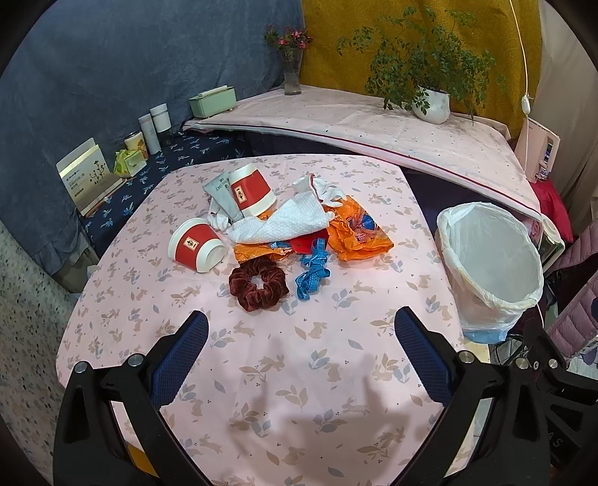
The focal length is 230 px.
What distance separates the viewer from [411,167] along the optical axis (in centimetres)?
51.2

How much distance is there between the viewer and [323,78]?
3.588ft

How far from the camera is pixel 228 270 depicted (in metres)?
0.339

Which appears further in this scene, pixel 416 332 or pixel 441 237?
pixel 441 237

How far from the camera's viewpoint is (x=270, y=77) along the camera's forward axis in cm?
112.3

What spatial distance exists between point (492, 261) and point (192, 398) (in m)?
0.628

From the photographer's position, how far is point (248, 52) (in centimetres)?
90.5

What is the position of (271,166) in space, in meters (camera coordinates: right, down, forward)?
(-0.070, -0.189, 0.546)

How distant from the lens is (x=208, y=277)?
1.080ft

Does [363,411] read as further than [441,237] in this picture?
No

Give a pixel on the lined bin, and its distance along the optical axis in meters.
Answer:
[493, 262], 0.396 meters

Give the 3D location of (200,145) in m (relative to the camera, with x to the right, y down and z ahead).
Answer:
(-0.402, -0.397, 0.815)

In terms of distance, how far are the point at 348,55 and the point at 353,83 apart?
6.84 inches

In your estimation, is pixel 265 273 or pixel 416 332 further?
pixel 265 273

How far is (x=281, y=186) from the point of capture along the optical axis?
0.481 metres

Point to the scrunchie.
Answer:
[258, 286]

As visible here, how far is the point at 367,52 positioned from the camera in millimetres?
819

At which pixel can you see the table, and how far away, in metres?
[262,393], 0.212 metres

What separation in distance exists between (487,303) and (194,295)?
16.83 inches

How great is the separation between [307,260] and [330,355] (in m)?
0.129
